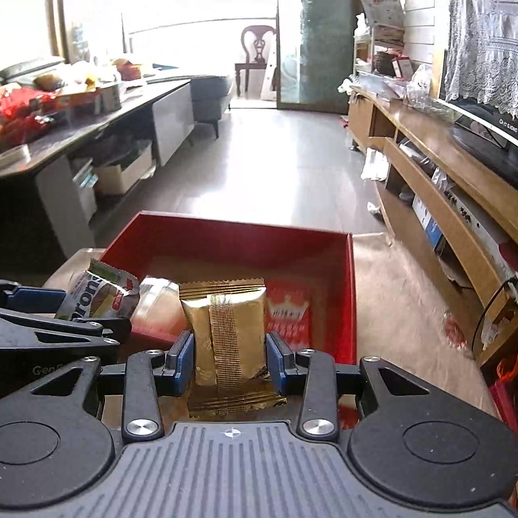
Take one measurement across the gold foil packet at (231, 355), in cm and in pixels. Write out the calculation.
Actual span ~ 6.1 cm
Endpoints: (225, 281), (236, 411)
Span in pixels = sqrt((236 - 225)**2 + (411 - 281)**2) = 130 px
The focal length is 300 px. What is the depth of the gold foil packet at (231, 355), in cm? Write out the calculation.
Depth = focal length * actual span / span in pixels = 300 * 6.1 / 130 = 14.1 cm
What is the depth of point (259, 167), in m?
1.27
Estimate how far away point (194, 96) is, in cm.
140.7
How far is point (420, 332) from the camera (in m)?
0.29
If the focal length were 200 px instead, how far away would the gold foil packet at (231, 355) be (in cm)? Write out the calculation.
Depth = focal length * actual span / span in pixels = 200 * 6.1 / 130 = 9.4 cm
